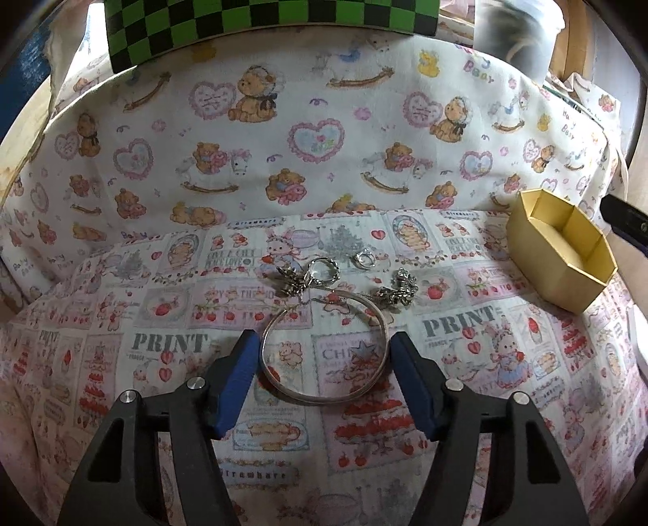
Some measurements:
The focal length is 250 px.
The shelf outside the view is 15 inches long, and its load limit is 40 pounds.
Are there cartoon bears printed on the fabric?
Yes, there are.
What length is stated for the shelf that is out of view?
15 inches
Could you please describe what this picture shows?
Two dark gripper fingers with blue inner pads reach towards a silver hoop and smaller metal jewellery lying on cartoon-printed fabric, with an open yellow box to the right and a green-and-black checked item at the top.
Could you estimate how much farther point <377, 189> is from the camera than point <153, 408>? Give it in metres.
Estimated 0.123 meters.
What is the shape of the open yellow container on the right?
Hexagonal
